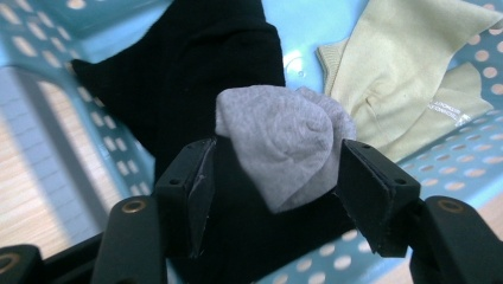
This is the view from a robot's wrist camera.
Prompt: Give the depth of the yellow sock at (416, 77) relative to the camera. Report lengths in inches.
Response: Close to 7.8 inches.

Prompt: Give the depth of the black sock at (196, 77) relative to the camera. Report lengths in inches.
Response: Close to 6.6 inches.

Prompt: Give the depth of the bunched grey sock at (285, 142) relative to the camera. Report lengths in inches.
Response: Close to 6.0 inches.

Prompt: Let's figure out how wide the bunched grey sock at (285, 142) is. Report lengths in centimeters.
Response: The bunched grey sock at (285, 142): about 7.8 centimeters.

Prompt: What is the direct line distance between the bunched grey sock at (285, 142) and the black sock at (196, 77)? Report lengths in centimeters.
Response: Roughly 7.2 centimeters.

